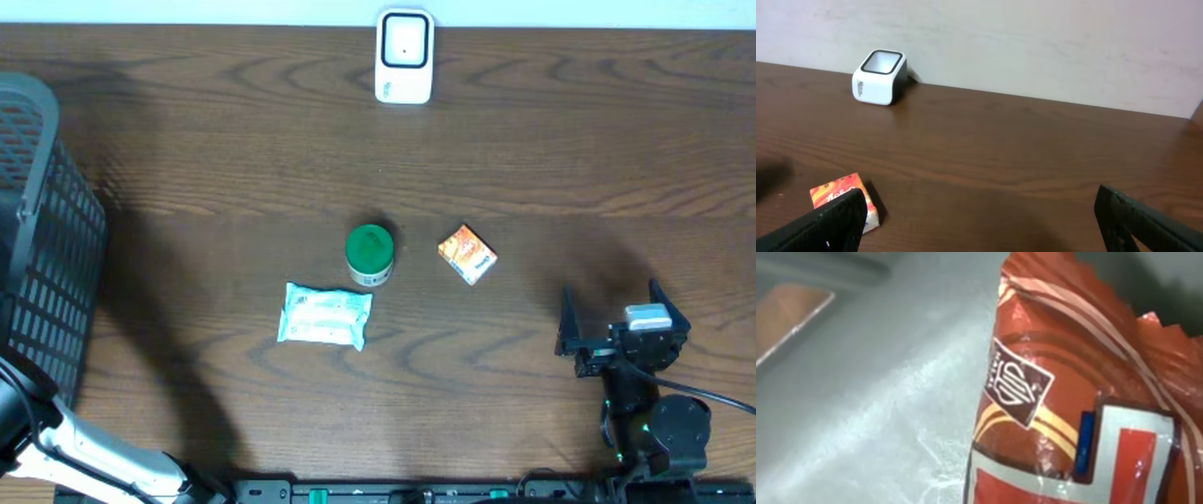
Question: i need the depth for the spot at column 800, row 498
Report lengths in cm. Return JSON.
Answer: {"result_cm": 12.4}

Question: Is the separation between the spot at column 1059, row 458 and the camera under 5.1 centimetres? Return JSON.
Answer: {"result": false}

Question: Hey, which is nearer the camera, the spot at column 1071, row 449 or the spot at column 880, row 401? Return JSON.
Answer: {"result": "spot at column 1071, row 449"}

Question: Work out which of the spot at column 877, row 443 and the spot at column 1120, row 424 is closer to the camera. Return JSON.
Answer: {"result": "spot at column 1120, row 424"}

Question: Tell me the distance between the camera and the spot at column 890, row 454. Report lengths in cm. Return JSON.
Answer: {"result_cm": 11.7}

